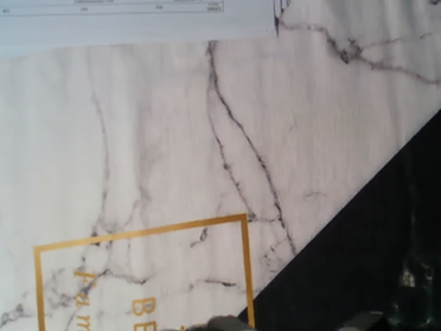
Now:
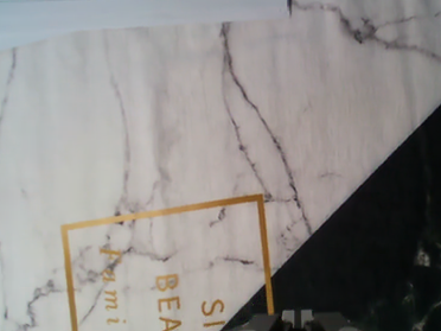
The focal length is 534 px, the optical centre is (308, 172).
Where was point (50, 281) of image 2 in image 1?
[19, 306]
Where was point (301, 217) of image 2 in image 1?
[286, 237]
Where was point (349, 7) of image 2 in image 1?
[335, 28]
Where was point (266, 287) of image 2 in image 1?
[247, 310]
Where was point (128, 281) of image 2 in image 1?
[103, 306]
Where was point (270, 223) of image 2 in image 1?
[254, 244]
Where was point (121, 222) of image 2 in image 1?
[98, 243]
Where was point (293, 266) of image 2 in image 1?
[276, 288]
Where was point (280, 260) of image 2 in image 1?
[263, 282]
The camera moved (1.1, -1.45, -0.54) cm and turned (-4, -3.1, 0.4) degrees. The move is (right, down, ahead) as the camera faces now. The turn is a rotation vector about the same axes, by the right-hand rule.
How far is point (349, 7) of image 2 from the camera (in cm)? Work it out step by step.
In image 1: (335, 28)
Lens distortion: small
With the camera's turn undone = (335, 28) rotated by (4, 3.1, -0.4) degrees = (364, -14)
Shift in y = -14 - 7 = -21 px
Pixels from centre = -14 - 172 = -186 px
Depth = (focal length * move down - pixels from centre * move ahead) / shift = (534 * (-1.45) - (-186) * (-0.54)) / (-21) = (-774.3 - 100.44) / (-21) = -874.74 / (-21) = 41.7 cm
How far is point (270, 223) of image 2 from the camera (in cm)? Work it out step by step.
In image 1: (254, 244)
Lens distortion: small
With the camera's turn undone = (254, 244) rotated by (4, 3.1, -0.4) degrees = (284, 206)
Shift in y = 206 - 223 = -17 px
Pixels from centre = 206 - 172 = 34 px
Depth = (focal length * move down - pixels from centre * move ahead) / shift = (534 * (-1.45) - 34 * (-0.54)) / (-17) = (-774.3 - (-18.36)) / (-17) = -755.94 / (-17) = 44.5 cm
